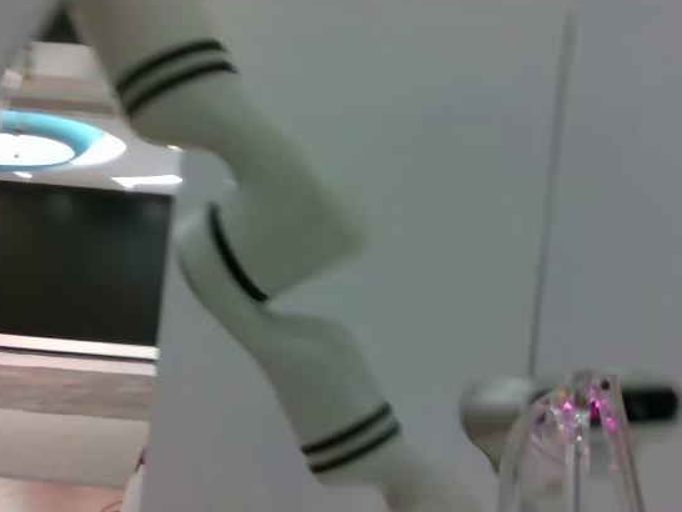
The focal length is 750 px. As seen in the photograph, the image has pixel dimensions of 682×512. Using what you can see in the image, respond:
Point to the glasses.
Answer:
(573, 465)

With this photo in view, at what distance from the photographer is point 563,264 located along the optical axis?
2.478 ft

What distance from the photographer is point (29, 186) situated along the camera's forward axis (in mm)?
5259

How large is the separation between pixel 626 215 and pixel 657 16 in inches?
7.90

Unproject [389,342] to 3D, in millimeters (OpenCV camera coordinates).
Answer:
(49, 89, 771)

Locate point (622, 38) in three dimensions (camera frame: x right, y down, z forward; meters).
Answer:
(0.281, -0.218, 0.762)

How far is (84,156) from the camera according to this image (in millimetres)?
4843

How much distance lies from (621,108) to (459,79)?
0.535ft

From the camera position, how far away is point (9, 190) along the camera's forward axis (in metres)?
5.270

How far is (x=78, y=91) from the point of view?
14.118 feet

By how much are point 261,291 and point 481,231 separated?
1.251ft

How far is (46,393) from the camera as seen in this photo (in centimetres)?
450.1

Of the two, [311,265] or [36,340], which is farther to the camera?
[36,340]

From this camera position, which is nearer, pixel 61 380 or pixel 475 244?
pixel 475 244

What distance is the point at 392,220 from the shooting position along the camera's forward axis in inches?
30.56

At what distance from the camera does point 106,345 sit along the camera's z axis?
5.158 meters

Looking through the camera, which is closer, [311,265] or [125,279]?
[311,265]

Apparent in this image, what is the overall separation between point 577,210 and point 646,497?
0.289 m
